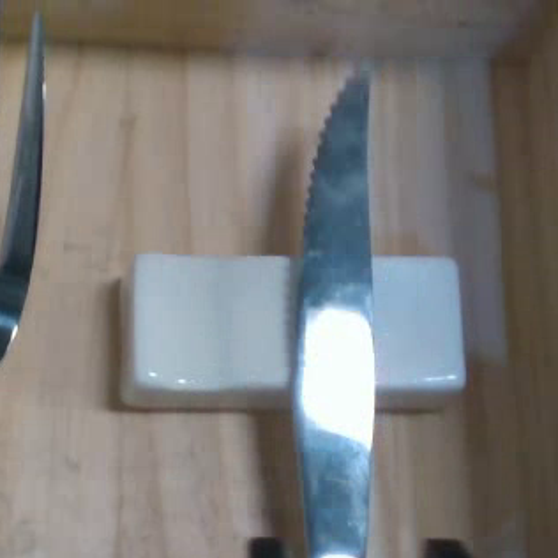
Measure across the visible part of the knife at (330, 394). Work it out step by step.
True size ≈ 1.7 cm
Edge pixels: (294, 394), (375, 394)
Size in pixels = 375 - 294 = 81 px
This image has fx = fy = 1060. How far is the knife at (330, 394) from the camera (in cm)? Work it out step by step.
Distance = focal length * true size / size in pixels = 1060 * 1.7 / 81 = 22.2 cm
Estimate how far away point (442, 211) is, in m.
0.261
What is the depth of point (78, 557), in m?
0.234
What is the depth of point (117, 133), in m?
0.261
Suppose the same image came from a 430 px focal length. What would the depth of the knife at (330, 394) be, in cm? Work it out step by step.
Distance = focal length * true size / size in pixels = 430 * 1.7 / 81 = 9.0 cm
